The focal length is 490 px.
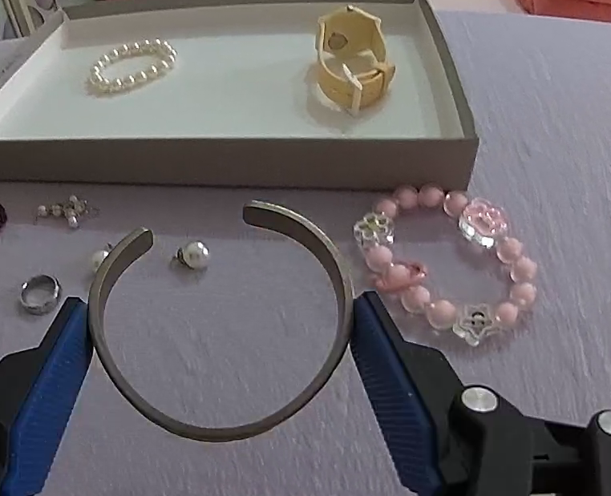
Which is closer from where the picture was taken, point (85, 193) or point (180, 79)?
point (85, 193)

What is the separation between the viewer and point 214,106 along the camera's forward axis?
0.307 metres

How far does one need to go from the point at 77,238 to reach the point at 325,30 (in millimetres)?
210

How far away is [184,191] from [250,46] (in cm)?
16.1

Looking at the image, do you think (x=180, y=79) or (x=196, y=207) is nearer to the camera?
(x=196, y=207)

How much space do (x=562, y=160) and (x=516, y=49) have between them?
13.7 centimetres

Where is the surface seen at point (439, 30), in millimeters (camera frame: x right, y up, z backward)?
(95, 142, -303)

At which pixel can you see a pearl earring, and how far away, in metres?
(192, 255), 0.220 metres

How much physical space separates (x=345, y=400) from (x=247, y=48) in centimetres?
28.0

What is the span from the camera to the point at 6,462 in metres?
0.063

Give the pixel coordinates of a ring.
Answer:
(38, 295)

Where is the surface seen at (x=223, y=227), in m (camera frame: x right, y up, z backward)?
(-0.040, 0.010, -0.240)

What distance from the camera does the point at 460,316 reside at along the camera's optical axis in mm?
200

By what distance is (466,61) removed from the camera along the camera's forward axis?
1.106 feet

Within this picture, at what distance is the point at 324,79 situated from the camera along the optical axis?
0.957 feet

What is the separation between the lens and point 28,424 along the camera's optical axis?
7.2 centimetres

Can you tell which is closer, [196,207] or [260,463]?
[260,463]

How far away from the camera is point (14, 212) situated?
0.822ft

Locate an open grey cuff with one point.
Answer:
(216, 419)

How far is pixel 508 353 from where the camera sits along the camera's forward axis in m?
0.190
